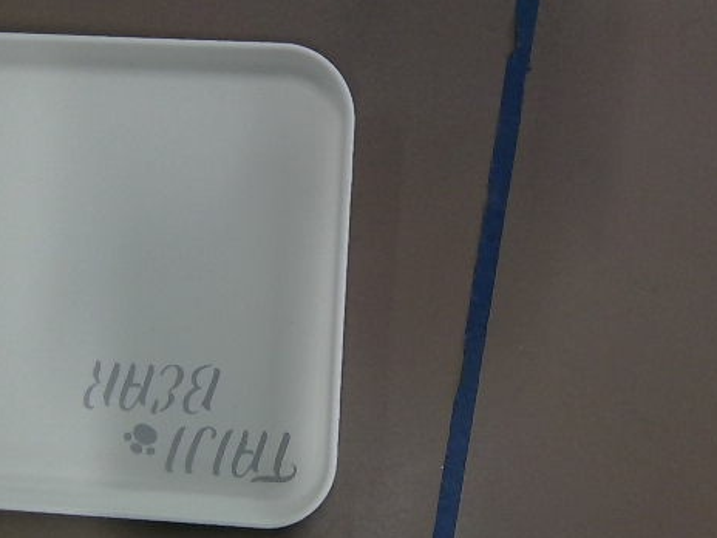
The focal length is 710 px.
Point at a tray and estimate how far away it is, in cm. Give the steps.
Pixel: (124, 266)
Opposite edges: (83, 515), (101, 39)
Apparent span = sqrt((101 - 83)**2 + (515 - 39)**2) = 476 px
Real span ~ 22.5 cm
Depth = focal length * real span / apparent span = 710 * 22.5 / 476 = 33.6 cm
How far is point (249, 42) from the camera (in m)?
0.326
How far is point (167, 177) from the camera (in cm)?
33.6
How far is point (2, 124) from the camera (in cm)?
33.7
